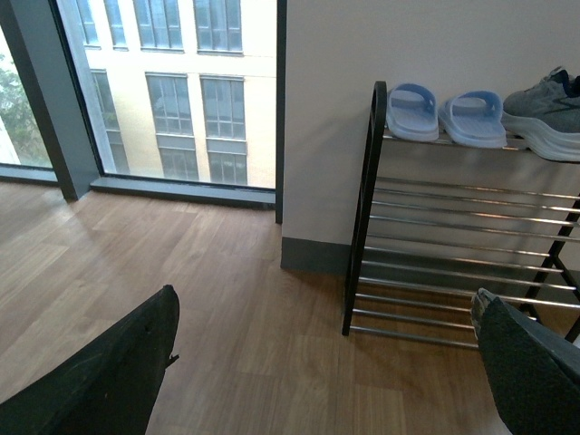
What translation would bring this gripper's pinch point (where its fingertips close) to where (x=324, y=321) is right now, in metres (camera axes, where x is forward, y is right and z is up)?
(0.774, 0.076, -0.218)

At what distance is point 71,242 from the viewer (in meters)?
1.140

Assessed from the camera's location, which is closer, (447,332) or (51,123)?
(447,332)

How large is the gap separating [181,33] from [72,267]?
81.7 cm

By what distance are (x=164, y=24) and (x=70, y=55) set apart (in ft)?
1.229

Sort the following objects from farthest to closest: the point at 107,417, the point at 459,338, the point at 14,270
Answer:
the point at 14,270
the point at 459,338
the point at 107,417

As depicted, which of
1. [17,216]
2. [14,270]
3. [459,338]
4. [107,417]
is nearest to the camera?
[107,417]

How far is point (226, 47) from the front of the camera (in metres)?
1.182

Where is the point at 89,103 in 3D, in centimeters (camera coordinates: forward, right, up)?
(135.4, -75.6, 44.8)

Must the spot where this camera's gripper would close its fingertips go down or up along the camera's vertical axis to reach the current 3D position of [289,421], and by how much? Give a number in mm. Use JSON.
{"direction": "down", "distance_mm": 355}

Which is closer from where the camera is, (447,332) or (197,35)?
(447,332)

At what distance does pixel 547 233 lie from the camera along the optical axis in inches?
32.92

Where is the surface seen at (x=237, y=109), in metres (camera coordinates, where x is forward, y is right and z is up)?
(1.290, -0.185, 0.404)

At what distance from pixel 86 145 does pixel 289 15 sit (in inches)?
42.74

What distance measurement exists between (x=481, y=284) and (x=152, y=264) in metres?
0.897

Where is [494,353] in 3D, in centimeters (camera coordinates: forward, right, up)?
(8.7, 5.0, -3.2)

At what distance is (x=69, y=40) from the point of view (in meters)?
1.236

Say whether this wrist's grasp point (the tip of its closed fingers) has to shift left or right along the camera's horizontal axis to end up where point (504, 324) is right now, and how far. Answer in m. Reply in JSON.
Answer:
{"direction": "right", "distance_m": 0.041}

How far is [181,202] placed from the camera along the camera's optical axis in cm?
137.8

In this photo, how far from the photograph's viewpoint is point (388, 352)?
793 millimetres

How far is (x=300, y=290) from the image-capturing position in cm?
96.8

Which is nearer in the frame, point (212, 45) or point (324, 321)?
point (324, 321)

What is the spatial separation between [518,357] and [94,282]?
109.9 cm

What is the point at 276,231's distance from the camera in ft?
3.990

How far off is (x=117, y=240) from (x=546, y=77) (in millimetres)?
1169

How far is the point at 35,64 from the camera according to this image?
45.88 inches

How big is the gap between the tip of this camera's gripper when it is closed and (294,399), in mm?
698
